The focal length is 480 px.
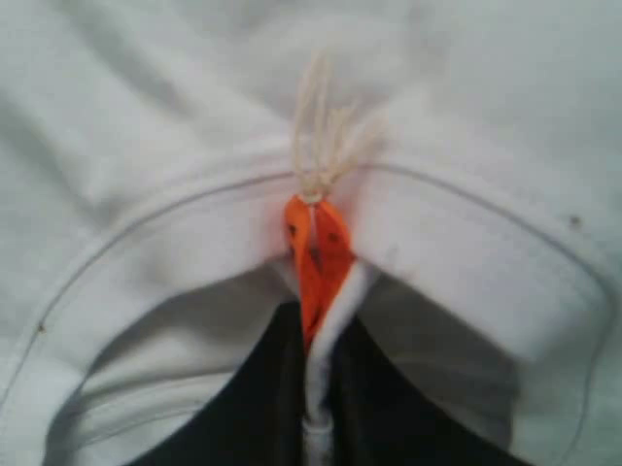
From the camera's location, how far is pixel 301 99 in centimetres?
10.6

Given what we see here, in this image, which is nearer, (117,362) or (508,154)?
(508,154)

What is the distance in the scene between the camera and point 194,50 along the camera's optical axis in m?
0.105

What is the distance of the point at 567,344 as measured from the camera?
117mm

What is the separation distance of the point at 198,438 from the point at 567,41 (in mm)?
101

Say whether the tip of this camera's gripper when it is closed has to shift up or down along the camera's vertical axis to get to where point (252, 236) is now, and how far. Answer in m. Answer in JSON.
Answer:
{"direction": "up", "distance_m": 0.026}

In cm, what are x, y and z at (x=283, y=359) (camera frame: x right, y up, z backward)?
(-0.5, -2.7, -8.8)

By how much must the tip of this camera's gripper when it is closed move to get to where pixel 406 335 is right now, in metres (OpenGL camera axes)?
(0.023, 0.001, 0.000)

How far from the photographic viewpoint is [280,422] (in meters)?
0.068

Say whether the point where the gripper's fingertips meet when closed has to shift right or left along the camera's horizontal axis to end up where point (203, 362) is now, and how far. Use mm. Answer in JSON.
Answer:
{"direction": "left", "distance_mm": 30}

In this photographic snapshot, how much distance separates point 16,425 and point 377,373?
0.360 ft

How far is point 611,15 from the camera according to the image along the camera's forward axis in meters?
0.099

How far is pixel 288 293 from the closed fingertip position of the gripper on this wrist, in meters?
0.014

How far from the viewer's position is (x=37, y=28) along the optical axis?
0.105m

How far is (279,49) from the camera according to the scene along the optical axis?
10.4 centimetres

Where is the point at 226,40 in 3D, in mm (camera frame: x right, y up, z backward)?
(-18, 37, -105)

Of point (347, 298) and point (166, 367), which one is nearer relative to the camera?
point (347, 298)

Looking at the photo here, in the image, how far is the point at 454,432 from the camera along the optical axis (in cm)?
6.5

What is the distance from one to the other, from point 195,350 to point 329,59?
81mm

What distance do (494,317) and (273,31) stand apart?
0.082 m

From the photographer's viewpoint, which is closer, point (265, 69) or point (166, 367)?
point (265, 69)

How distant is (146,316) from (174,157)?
0.140 feet

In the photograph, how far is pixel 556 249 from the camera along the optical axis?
0.362ft

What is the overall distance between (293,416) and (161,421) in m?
0.077

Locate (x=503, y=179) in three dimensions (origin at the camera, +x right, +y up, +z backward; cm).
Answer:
(4.4, 0.7, -10.9)
